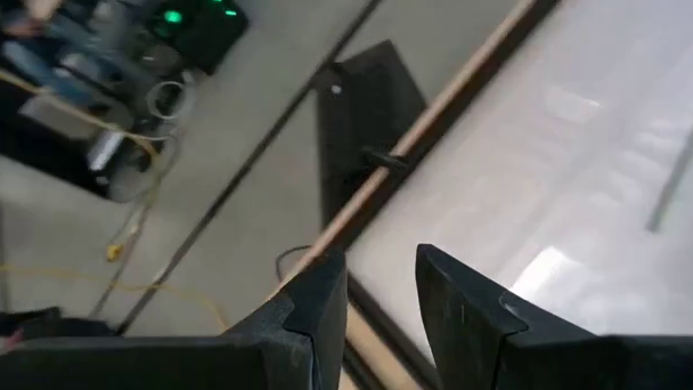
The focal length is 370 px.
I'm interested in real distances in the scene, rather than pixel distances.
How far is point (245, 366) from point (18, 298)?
11.740ft

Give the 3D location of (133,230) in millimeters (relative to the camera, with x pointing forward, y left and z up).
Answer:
(2246, 1304, -221)

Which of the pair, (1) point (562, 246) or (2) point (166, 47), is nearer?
(1) point (562, 246)

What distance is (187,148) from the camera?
227.9cm

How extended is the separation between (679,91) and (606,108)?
60 mm

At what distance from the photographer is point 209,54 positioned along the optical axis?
2.42m

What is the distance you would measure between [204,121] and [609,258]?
7.612 feet

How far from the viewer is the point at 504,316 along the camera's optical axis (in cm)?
6.4

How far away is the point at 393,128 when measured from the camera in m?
0.85

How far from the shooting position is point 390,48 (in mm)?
954

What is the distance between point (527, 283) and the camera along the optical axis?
36.8cm

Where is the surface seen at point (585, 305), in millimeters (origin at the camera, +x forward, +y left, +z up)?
(338, -222, -102)

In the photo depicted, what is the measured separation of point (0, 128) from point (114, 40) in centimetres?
89.6

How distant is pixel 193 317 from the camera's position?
68.10 inches

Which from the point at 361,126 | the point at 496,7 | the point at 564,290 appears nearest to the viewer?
the point at 564,290

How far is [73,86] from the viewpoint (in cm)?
252.3

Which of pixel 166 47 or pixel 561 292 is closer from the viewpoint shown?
pixel 561 292

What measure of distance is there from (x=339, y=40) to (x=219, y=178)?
979 mm

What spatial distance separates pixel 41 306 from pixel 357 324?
2944mm

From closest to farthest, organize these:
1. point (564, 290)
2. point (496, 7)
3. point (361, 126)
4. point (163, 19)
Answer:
point (564, 290)
point (361, 126)
point (496, 7)
point (163, 19)

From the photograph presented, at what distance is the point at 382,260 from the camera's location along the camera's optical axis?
45.4 centimetres

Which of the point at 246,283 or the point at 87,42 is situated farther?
the point at 87,42

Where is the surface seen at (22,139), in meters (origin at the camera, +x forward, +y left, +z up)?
(2.357, 2.091, 0.356)
